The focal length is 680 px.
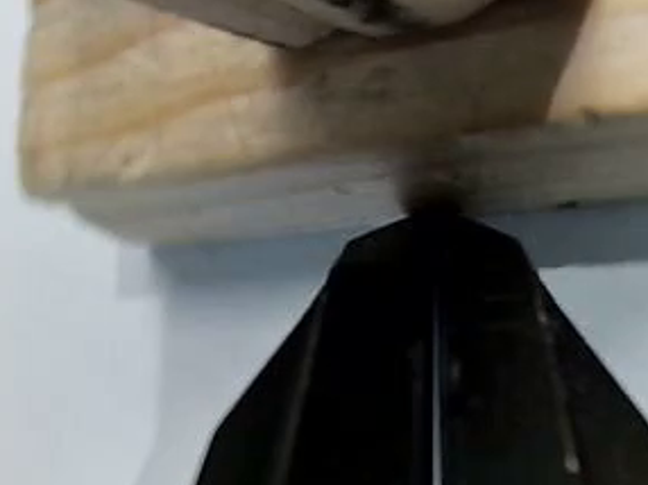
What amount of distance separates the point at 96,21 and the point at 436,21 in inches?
2.17

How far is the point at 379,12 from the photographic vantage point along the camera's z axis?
6.5 cm

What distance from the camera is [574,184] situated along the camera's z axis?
0.077 m

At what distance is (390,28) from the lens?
0.070 m

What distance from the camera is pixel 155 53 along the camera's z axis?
9.4 cm

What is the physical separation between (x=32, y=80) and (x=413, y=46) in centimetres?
6.2

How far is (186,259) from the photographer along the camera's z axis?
121 mm

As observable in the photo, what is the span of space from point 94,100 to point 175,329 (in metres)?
0.041

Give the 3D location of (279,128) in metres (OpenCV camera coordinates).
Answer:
(-0.005, -0.014, 0.081)

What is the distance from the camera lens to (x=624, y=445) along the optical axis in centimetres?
5.6

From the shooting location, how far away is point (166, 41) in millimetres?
93

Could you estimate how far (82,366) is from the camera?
0.127 metres

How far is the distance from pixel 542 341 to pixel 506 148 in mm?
21

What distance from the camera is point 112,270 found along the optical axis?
12.8cm

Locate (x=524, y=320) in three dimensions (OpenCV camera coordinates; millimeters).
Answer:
(19, 7, 63)

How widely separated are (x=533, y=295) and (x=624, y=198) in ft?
0.079

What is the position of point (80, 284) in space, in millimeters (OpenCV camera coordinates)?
(-42, 7, 131)
